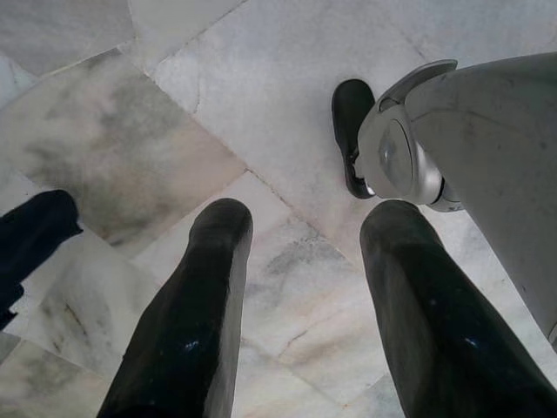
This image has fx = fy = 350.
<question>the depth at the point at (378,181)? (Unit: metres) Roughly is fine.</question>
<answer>That's 0.35 metres.</answer>
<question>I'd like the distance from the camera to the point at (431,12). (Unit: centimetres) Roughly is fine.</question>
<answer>Maybe 49 centimetres.</answer>
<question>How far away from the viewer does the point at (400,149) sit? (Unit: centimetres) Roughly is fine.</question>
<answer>That's 25 centimetres.</answer>
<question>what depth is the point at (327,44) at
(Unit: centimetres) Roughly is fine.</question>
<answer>51 centimetres from the camera.</answer>
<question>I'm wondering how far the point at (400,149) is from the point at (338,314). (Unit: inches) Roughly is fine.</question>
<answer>They're about 19 inches apart.</answer>
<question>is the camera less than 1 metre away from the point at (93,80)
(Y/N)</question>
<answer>Y</answer>
